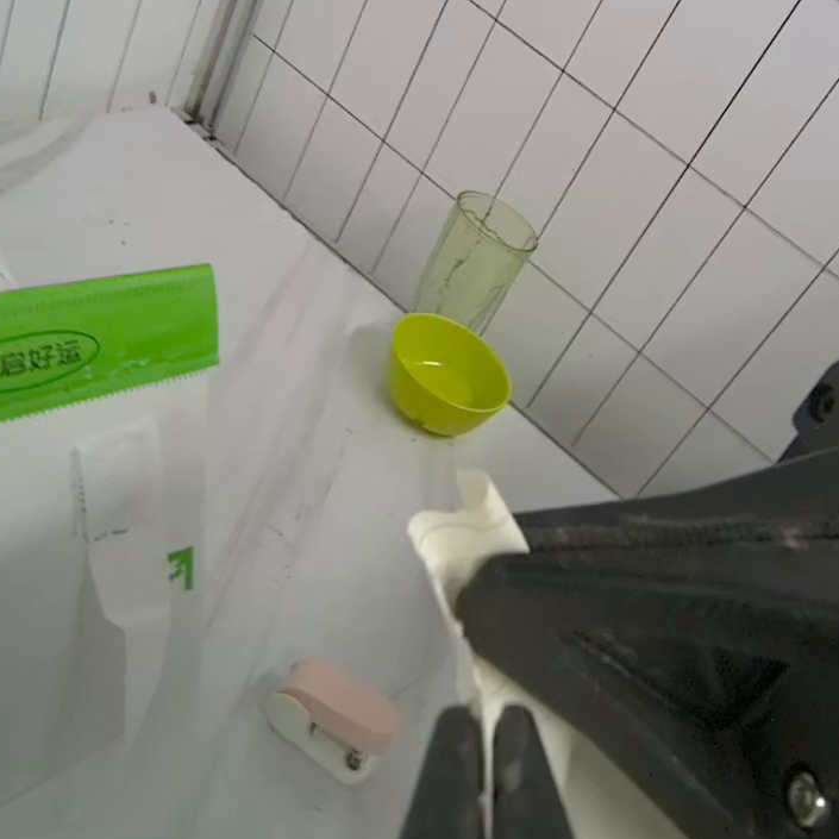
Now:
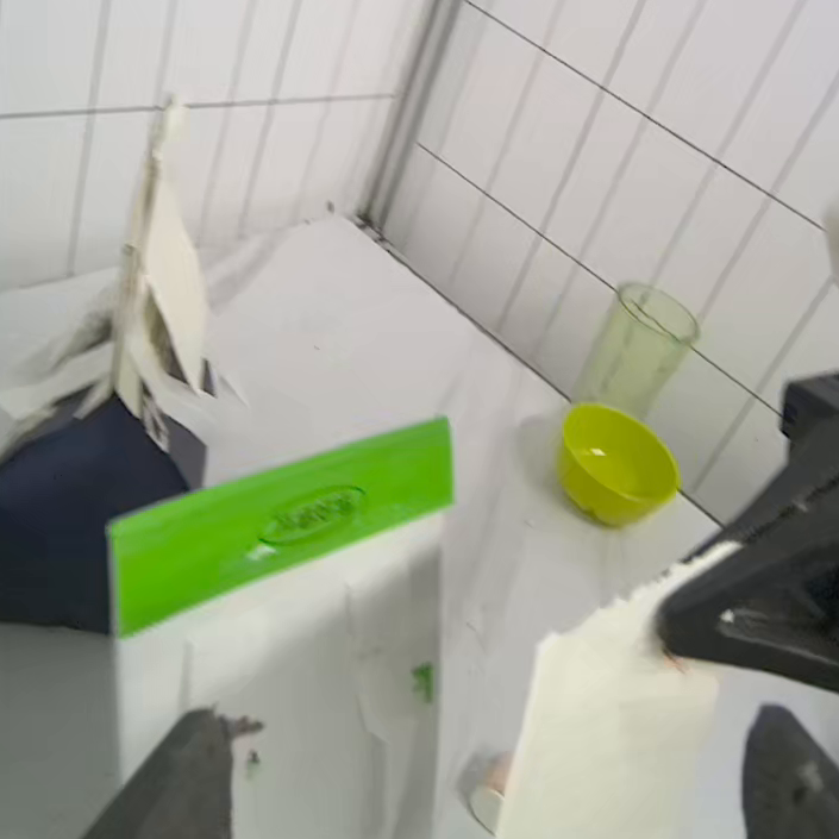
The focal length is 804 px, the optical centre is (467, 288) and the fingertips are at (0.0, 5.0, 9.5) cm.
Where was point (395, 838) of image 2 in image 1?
[142, 740]
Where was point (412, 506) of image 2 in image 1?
[166, 364]
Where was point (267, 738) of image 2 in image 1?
out of view
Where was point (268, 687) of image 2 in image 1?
out of view
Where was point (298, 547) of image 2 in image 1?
[1, 399]
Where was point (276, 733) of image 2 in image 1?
out of view
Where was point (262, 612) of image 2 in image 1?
out of view
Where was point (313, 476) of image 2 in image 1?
[22, 314]
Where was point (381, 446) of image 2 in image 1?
[120, 289]
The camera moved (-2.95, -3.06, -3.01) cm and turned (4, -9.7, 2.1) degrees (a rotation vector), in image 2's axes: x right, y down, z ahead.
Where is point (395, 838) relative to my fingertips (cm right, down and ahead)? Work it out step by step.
In image 1: (142, 740)
Lens distortion: small
Corrected for the turn = (142, 740) rotated by (-4, 9.7, -2.1) degrees = (299, 801)
Parallax in x = 299 − 395 = -96 px
Pixels from centre = 299 − 467 = -168 px
Depth = (focal length × move right − pixels from centre × move ahead) / parallax = (804 × (-2.95) − (-168) × (-3.01)) / (-96) = (-2371.8 − 505.68) / (-96) = -2877.48 / (-96) = 30.0 cm
Right of the camera ≈ -2.7 cm
Down from the camera ≈ 19.3 cm
Offset = (right, down, depth) − fingertips = (-2.7, 19.3, 30.0) − (0.0, 5.0, 9.5) = (-2.7, 14.3, 20.5) cm
Would the fingertips close on that exact spot? no
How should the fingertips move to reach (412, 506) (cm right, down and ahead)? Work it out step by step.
In image 1: (166, 364)
Lens distortion: small
Corrected for the turn = (166, 364) rotated by (-4, 9.7, -2.1) degrees = (315, 425)
Parallax in x = 315 − 412 = -97 px
Pixels from centre = 315 − 467 = -152 px
Depth = (focal length × move right − pixels from centre × move ahead) / parallax = (804 × (-2.95) − (-152) × (-3.01)) / (-97) = (-2371.8 − 457.52) / (-97) = -2829.32 / (-97) = 29.2 cm
Right of the camera ≈ -2.0 cm
Down from the camera ≈ 7.4 cm
Offset = (right, down, depth) − fingertips = (-2.0, 7.4, 29.2) − (0.0, 5.0, 9.5) = (-2.0, 2.4, 19.7) cm
Would the fingertips close on that exact spot? no
